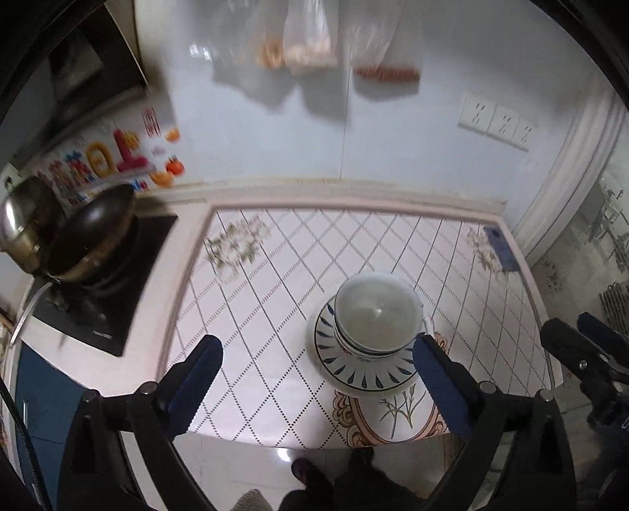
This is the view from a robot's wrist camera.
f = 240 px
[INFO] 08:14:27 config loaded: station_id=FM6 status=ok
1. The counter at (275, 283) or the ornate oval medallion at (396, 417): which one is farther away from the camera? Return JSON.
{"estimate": "counter"}
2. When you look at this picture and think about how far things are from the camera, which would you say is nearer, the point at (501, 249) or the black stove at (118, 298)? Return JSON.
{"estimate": "black stove"}
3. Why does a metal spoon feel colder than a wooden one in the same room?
Metal conducts heat away from your hand faster than wood does.
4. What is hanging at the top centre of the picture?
Clear plastic bags with food-like contents are hanging on the wall there.
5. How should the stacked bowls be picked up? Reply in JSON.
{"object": "stacked bowls", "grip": "gentle but firm, around the sides", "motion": "lift slowly and keep level", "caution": "may be breakable"}
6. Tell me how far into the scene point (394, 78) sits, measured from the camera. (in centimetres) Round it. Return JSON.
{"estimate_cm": 34}
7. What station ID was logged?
The logged station ID is FM6.
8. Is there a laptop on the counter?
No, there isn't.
